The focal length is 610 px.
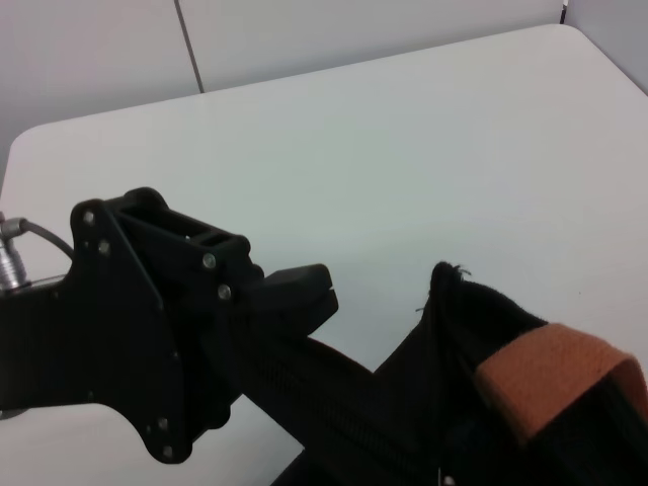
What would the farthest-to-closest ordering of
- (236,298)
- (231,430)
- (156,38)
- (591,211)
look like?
(156,38)
(591,211)
(231,430)
(236,298)

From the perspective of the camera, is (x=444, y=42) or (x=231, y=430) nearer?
(x=231, y=430)

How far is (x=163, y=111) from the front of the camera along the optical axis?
0.62 metres

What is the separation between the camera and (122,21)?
0.58 meters

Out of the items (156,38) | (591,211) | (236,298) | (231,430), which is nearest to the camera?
(236,298)

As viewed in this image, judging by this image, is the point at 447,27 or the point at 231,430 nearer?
the point at 231,430

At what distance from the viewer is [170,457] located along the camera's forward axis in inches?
6.95

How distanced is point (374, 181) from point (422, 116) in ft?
0.33

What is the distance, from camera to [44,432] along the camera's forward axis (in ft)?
1.29

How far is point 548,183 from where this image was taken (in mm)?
508

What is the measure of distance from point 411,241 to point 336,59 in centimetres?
27.4

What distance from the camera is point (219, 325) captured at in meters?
0.17

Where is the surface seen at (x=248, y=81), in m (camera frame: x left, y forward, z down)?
(0.088, 0.657, -0.174)

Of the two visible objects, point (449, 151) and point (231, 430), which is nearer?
point (231, 430)

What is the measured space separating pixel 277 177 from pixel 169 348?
0.38 m

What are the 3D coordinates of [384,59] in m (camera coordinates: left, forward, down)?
(-0.057, 0.655, -0.197)

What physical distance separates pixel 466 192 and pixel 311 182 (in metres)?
0.13

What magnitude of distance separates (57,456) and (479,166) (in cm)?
38.5

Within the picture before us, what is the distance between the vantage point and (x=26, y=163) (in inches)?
22.81

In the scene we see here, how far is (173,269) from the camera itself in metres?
0.17

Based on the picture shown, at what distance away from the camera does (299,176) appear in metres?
0.54

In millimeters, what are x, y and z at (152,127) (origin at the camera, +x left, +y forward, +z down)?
(175, 604, -115)

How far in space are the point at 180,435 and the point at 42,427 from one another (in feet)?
0.89
